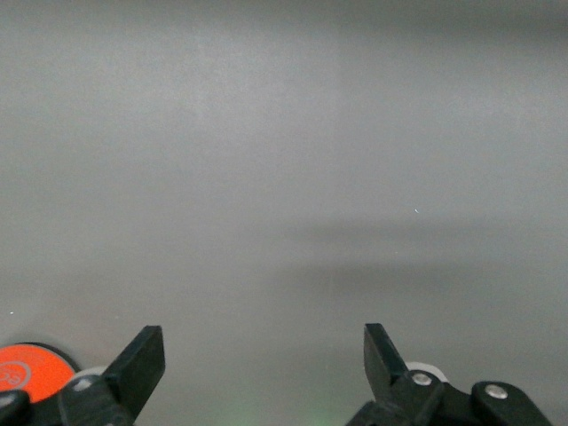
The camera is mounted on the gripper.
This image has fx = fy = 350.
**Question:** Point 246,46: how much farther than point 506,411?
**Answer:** 16.6 in.

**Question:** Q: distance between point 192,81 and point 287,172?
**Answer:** 7.9 in.

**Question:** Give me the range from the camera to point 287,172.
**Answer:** 21.7 in.

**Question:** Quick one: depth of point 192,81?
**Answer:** 20.5 in.

